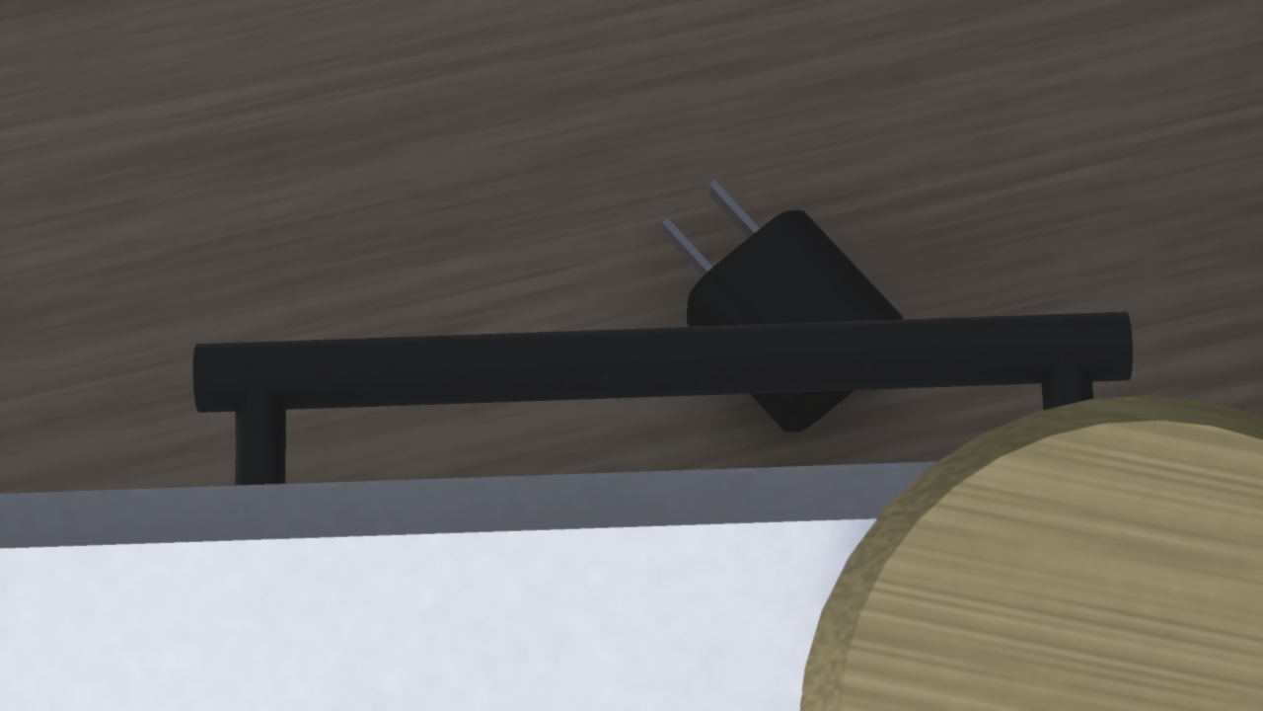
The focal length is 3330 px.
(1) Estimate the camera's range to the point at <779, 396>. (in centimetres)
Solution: 66.3 centimetres
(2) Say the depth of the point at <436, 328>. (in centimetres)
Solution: 69.1 centimetres
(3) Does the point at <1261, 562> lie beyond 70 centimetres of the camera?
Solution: No
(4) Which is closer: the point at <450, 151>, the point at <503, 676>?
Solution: The point at <503, 676>
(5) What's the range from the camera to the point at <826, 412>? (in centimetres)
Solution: 68.1 centimetres
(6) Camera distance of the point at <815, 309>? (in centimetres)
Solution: 66.4 centimetres
